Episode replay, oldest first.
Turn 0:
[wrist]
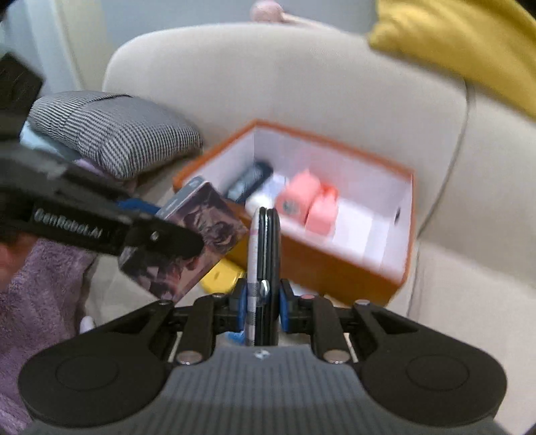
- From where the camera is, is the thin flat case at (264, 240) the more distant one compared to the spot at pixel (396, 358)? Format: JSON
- {"answer": true}
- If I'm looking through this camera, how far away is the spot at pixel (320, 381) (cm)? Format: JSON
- {"answer_cm": 4.9}
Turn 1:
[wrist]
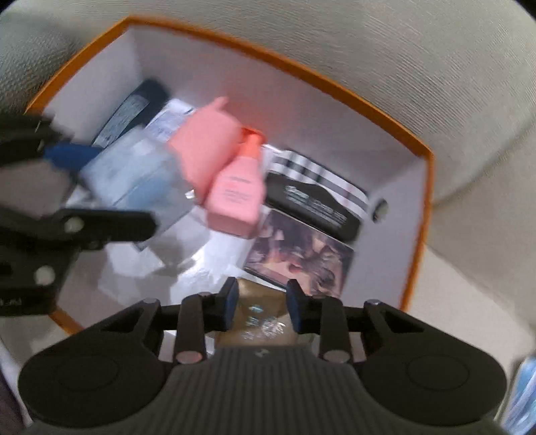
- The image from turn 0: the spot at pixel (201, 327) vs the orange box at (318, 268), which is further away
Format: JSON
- {"answer": "orange box at (318, 268)"}
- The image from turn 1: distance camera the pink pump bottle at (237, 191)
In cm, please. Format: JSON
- {"answer_cm": 19.4}
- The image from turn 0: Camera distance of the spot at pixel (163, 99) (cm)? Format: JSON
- {"answer_cm": 57.8}
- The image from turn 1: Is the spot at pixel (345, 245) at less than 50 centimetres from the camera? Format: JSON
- {"answer": true}
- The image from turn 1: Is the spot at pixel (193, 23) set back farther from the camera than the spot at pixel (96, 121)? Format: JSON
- {"answer": false}
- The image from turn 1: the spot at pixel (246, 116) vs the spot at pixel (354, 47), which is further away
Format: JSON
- {"answer": "spot at pixel (246, 116)"}
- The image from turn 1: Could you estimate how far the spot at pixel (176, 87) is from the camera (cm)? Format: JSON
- {"answer_cm": 21.9}
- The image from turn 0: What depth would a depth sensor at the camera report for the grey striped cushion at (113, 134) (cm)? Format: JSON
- {"answer_cm": 37.2}
